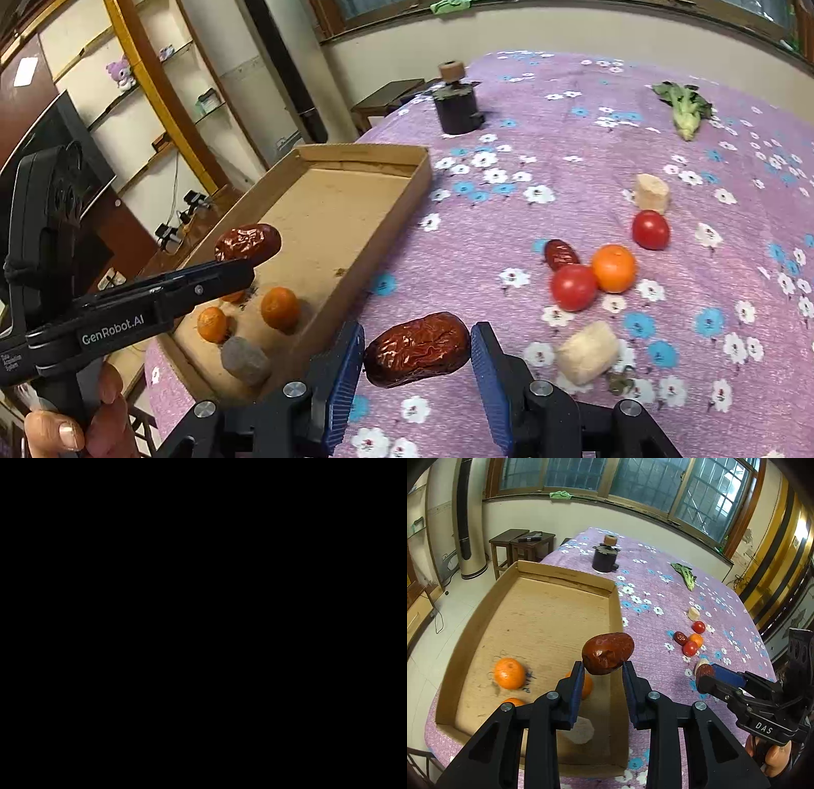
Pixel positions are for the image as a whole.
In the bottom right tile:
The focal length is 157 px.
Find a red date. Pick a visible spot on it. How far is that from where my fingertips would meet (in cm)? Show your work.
Where the fingertips would meet: at (602, 666), depth ~ 13.1 cm
Red date: at (608, 653), depth ~ 11.0 cm
Forward = object depth - fingertip depth = 11.0 - 13.1 = -2.1 cm
Right of the fingertips ~ 0.4 cm
Down from the fingertips ~ -1.5 cm
Total distance = sqrt(forward**2 + right**2 + down**2) = sqrt((-2.1)**2 + 0.4**2 + (-1.5)**2) = 2.6 cm
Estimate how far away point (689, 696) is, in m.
0.209
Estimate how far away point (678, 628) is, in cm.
31.3
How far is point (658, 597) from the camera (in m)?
0.366
